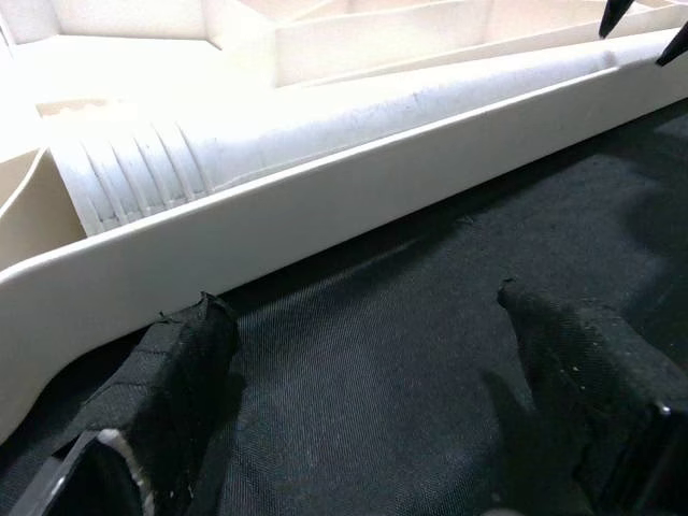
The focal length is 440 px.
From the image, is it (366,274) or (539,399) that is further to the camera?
(366,274)

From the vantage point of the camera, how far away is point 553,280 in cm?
15.6

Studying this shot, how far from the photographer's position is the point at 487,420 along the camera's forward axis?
0.119 metres

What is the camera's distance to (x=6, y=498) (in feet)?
0.305

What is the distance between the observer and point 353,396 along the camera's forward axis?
0.377ft

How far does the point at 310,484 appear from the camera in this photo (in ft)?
0.321

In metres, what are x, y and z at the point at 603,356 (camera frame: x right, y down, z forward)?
(0.040, 0.016, 0.069)

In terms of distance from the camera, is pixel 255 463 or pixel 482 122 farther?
pixel 482 122

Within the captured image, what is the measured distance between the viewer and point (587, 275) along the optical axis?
161 millimetres

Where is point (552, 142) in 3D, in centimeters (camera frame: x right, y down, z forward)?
(9.3, -5.2, 20.4)

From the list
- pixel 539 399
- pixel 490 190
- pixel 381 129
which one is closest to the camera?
pixel 539 399

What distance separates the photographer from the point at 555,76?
19.3cm

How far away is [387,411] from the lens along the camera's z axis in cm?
11.5

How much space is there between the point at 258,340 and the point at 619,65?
0.682 ft

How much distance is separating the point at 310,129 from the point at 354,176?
1.9cm

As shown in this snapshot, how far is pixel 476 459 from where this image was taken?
0.111 m

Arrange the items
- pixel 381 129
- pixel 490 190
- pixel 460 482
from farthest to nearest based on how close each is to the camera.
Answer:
pixel 490 190, pixel 381 129, pixel 460 482

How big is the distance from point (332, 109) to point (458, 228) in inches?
2.83

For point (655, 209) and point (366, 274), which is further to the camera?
point (655, 209)

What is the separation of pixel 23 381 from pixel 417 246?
4.86 inches

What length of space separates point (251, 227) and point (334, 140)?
3.9cm

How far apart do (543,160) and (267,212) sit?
15.8 cm

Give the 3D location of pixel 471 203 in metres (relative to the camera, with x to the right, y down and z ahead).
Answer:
(0.050, -0.022, 0.186)
